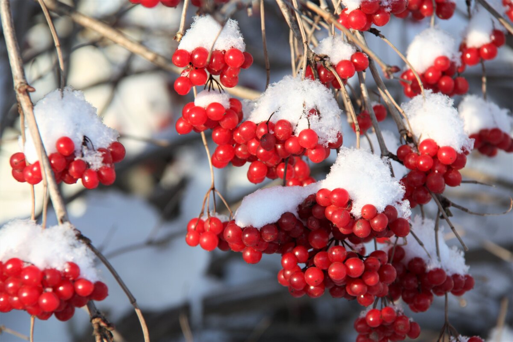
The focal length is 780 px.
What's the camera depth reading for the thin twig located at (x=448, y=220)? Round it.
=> 0.46 meters.
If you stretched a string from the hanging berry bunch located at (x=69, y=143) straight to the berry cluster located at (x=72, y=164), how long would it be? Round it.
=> 0.01 meters.
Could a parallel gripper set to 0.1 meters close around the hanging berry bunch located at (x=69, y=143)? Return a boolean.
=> True
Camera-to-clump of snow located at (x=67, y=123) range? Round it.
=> 0.43 meters.
